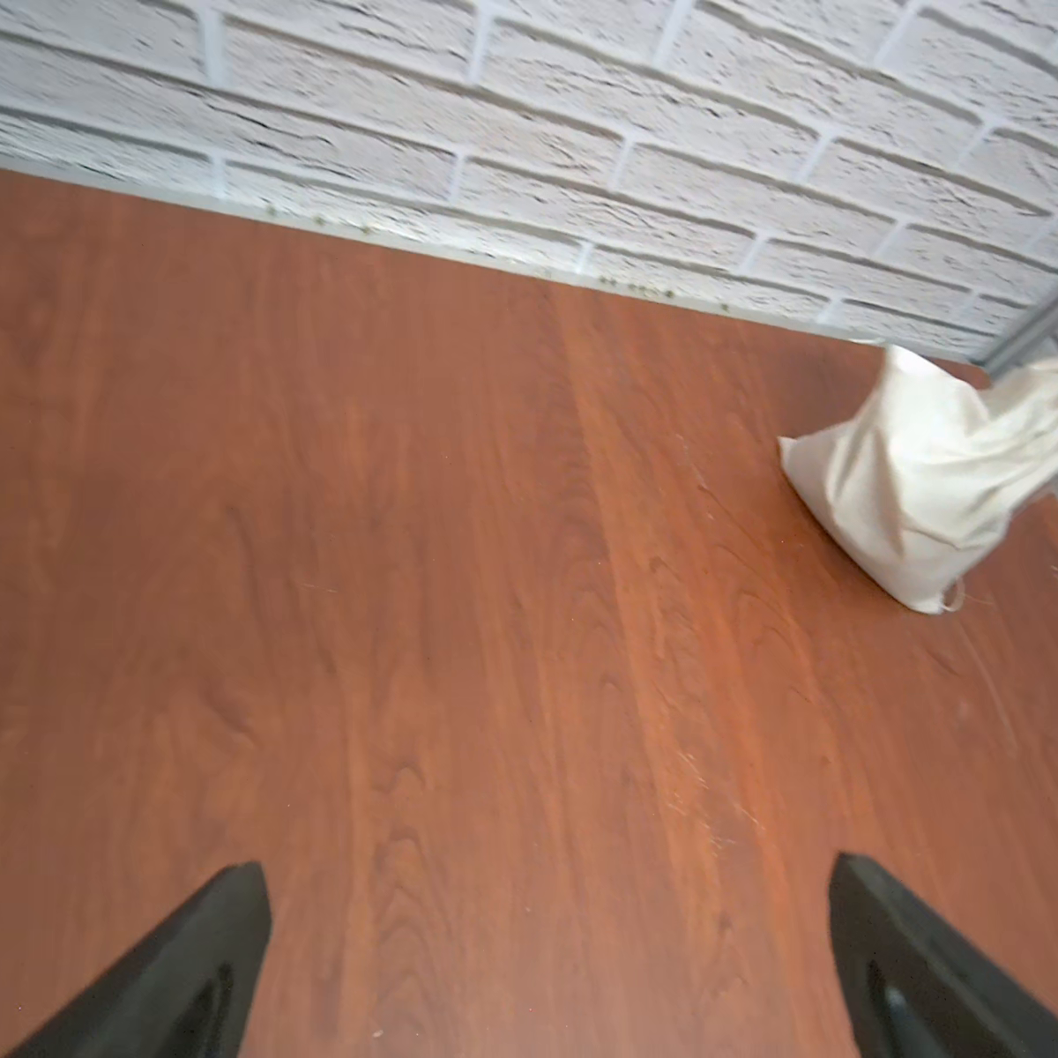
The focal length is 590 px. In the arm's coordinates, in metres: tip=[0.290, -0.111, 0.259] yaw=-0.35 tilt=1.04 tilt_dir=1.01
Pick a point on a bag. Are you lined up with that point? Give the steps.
Bag: at (913, 479)
Spot straight below the gripper: (391, 908)
Offset right in the picture ≈ 0.313 m
Offset up in the picture ≈ 0.240 m
Picture right, in the arm's axes = (cos(yaw), sin(yaw)) = (cos(-0.35), sin(-0.35)) = (0.939, -0.343)
Picture up, in the arm's axes = (-sin(yaw), cos(yaw)) = (0.343, 0.939)
Move = offset right × picture right + offset up × picture up = 0.313 × (0.939, -0.343) + 0.240 × (0.343, 0.939) = (0.376, 0.118) m
Goal = tip + move = (0.290, -0.111) + (0.376, 0.118) = (0.666, 0.007) m
Length of the move = √(0.376² + 0.118²) = 0.394 m
Lined up (within 0.02 m)? 0.394 ≥ 0.02, so no
